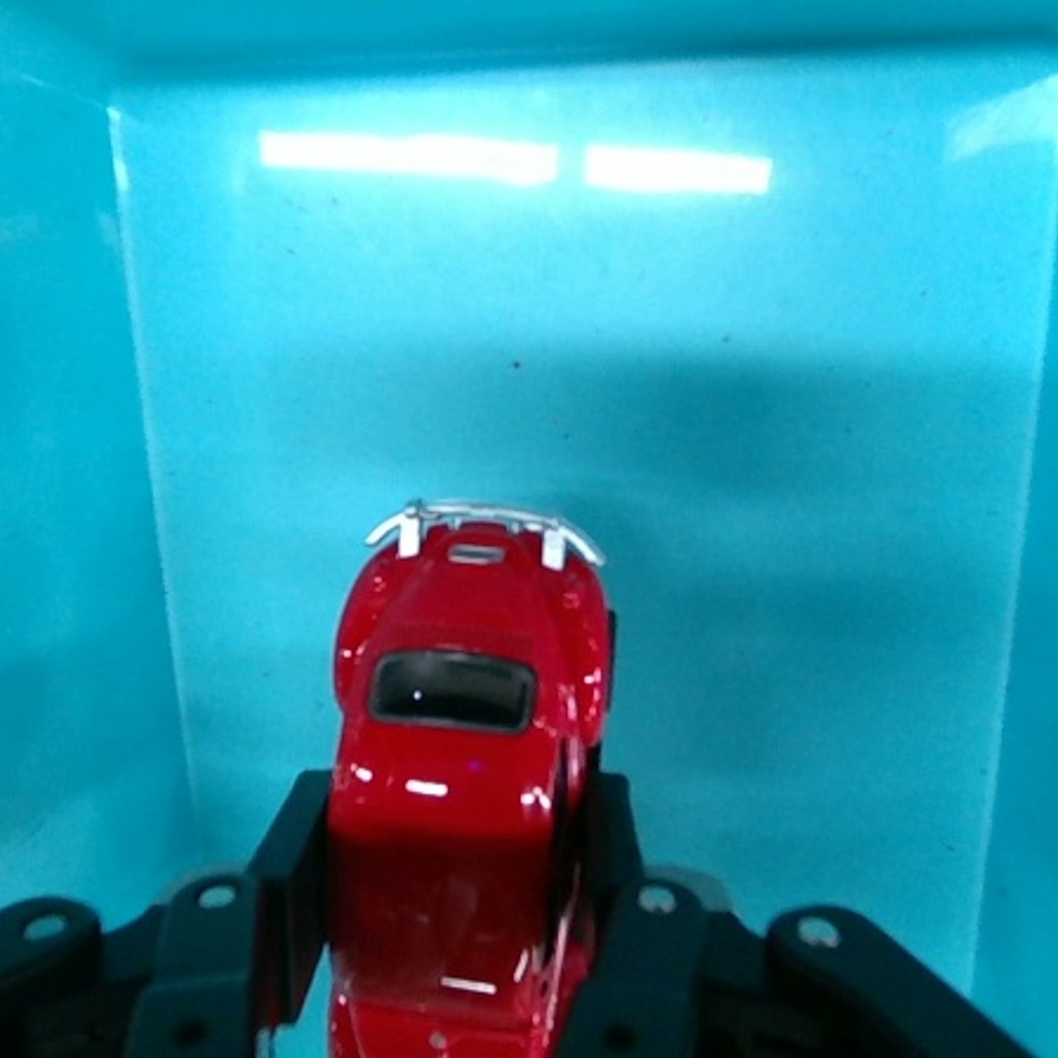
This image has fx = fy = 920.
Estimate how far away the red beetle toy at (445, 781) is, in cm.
13.4
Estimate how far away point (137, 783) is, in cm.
23.8
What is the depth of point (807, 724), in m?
0.24
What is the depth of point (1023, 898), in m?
0.22
